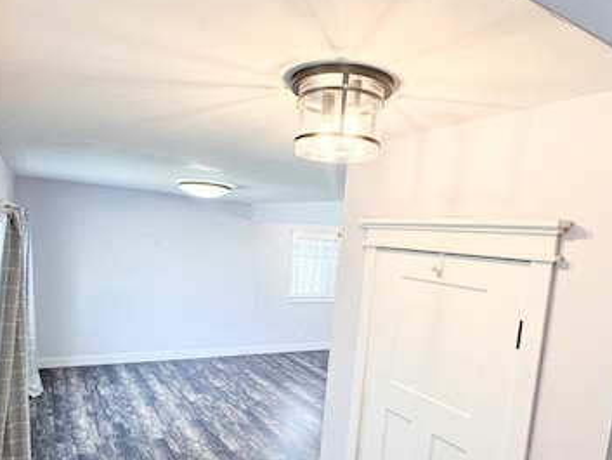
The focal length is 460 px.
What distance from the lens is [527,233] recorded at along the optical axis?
1.38m

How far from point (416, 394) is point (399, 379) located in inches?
4.0

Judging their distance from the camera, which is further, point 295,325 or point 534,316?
point 295,325

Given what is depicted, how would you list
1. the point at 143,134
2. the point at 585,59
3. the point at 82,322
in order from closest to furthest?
1. the point at 585,59
2. the point at 143,134
3. the point at 82,322

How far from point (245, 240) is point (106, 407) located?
10.3ft

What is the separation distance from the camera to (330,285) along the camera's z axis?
26.1 feet

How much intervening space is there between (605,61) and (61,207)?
5933 mm

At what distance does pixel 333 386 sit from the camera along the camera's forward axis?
2.14 m

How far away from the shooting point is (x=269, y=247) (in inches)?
286

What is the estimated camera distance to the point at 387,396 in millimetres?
1820

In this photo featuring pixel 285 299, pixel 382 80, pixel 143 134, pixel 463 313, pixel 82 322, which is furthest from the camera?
pixel 285 299

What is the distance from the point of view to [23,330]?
2.88 m

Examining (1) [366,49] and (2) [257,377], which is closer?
(1) [366,49]

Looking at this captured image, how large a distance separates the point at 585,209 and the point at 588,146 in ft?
0.54

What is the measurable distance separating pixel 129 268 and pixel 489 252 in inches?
219

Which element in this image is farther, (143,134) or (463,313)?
(143,134)

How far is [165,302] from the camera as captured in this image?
252 inches

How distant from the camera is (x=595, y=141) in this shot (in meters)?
1.26

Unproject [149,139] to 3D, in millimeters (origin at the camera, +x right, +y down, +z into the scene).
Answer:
(-804, -445, 2406)

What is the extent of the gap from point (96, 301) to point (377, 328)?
509 cm

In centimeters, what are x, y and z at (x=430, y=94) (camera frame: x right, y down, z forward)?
(36, -38, 141)

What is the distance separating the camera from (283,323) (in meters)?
7.47

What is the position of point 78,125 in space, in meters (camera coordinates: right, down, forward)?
(-1.06, -0.47, 2.19)
